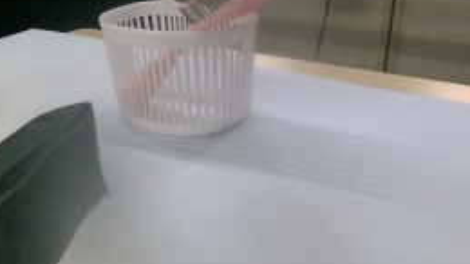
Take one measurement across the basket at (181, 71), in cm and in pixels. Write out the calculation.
True size ≈ 12.4 cm
Edges: (111, 64), (255, 32)
Size in the image = sqrt((255 - 111)^2 + (64 - 32)^2) = 148 px
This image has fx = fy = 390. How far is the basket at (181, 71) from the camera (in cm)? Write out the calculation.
Depth = focal length * true size / size in the image = 390 * 12.4 / 148 = 32.7 cm
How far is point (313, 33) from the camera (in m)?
1.576
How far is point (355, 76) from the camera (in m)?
0.507
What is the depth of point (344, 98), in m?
0.399
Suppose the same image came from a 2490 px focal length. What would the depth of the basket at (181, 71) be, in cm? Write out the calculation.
Depth = focal length * true size / size in the image = 2490 * 12.4 / 148 = 208.6 cm
